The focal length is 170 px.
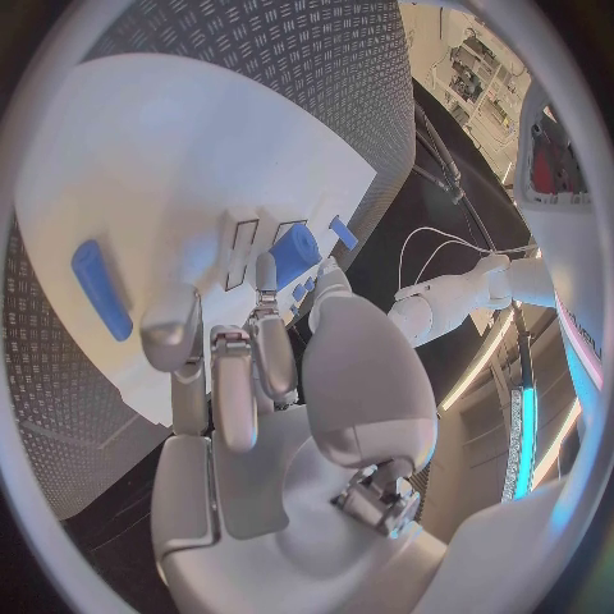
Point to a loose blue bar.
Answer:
(101, 288)

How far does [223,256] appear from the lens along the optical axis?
117 mm

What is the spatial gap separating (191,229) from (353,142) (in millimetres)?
175

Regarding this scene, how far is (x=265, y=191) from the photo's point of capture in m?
0.11

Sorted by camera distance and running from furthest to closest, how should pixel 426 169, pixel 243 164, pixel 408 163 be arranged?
1. pixel 426 169
2. pixel 408 163
3. pixel 243 164

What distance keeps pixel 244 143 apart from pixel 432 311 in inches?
15.60

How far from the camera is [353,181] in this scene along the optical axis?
208 mm

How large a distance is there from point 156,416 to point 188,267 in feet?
0.73

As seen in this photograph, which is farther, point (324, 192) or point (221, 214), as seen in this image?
point (324, 192)

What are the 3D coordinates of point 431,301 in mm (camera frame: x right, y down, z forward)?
(280, -9, 309)

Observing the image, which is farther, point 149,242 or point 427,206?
point 427,206

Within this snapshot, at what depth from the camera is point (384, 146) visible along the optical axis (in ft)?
0.67

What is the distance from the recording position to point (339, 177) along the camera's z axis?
0.575 feet

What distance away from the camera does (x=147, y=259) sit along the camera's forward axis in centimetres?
7.1

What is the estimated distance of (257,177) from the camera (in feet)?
0.33

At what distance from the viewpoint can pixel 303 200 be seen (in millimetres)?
155

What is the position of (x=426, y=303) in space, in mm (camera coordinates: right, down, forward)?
(263, -4, 307)

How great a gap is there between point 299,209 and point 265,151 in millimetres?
73
